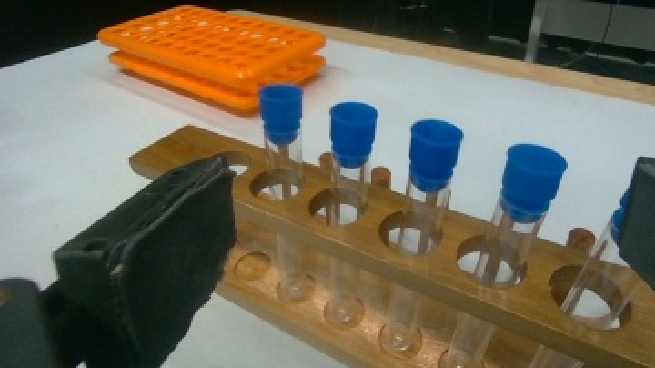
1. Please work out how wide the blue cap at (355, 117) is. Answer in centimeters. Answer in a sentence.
From the image, the width of the blue cap at (355, 117) is estimated at 1.5 cm.
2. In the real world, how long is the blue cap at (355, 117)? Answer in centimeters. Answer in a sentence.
Based on the photo, the length of the blue cap at (355, 117) is estimated at 2.2 cm.
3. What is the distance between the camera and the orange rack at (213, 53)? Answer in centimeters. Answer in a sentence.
By my estimate, the orange rack at (213, 53) is 38.7 cm from the camera.
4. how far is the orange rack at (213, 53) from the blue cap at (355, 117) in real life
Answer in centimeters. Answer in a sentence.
From the blue cap at (355, 117) to the orange rack at (213, 53) it is 30.8 cm.
